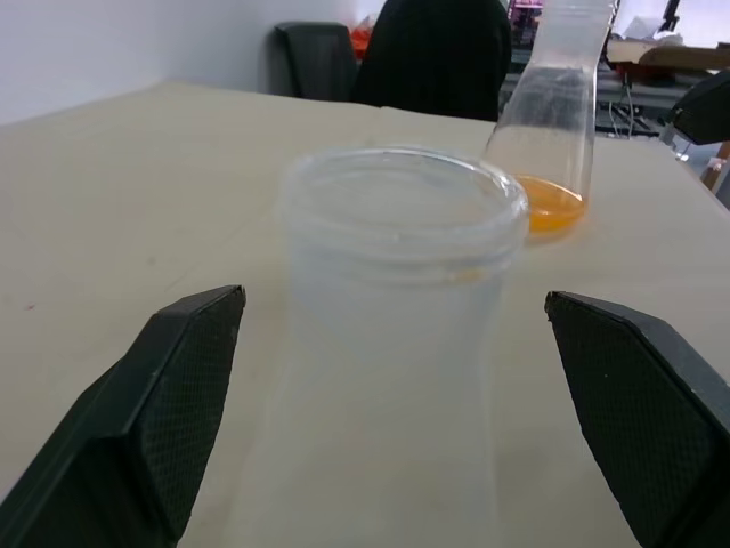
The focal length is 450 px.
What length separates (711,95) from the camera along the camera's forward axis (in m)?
0.18

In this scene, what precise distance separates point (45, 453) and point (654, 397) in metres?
0.08

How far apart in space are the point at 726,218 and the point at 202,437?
1.633ft

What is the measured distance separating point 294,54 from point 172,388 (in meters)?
1.09

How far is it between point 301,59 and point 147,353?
110.9 centimetres

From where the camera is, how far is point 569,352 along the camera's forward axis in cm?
9.3

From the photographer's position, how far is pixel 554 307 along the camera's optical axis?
100mm

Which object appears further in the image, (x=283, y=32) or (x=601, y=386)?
(x=283, y=32)

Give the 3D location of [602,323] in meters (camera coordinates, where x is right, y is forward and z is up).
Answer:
(0.043, 0.080, -0.009)

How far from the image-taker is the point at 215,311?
0.08 metres

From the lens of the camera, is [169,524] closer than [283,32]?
Yes

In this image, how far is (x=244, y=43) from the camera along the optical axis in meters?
0.93

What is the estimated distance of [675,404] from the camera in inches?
2.45

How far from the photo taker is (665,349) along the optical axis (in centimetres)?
6.8

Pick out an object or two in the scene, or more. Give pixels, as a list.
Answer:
- clear conical cup (559,103)
- bottle (399,297)

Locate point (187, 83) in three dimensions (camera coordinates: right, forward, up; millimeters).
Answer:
(-338, 852, 366)

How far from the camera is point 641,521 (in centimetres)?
6.8
